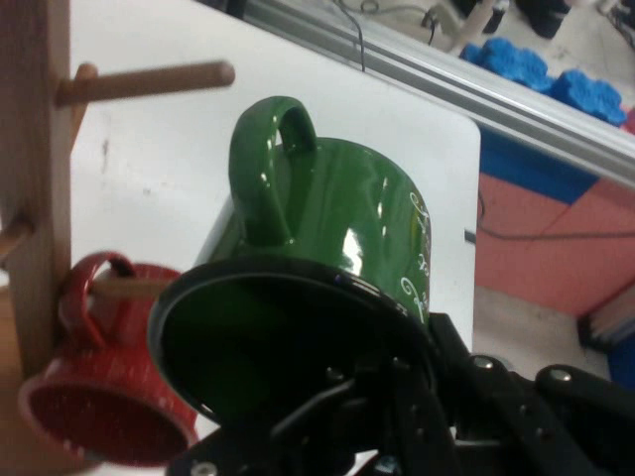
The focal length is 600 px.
Of the red mug located at <109, 406> and the spot at pixel <190, 399>, the one nearer the lens is the spot at pixel <190, 399>.
The post located at <35, 178> is at a depth of 23.2 centimetres.
As for the bare peg located at <149, 80> and the green mug located at <326, 248>, the farther away is the bare peg.
The distance between the lens and the spot at pixel <534, 281> is 139.5 centimetres.
From where the picture was taken, the spot at pixel <496, 291> is about 144.1 centimetres away.
